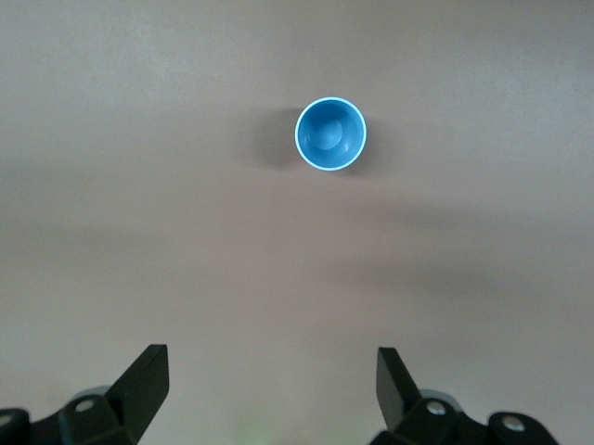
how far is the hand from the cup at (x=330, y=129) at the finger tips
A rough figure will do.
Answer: 38 centimetres
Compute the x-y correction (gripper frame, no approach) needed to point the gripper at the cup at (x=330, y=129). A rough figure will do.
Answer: right 6 centimetres and up 15 centimetres
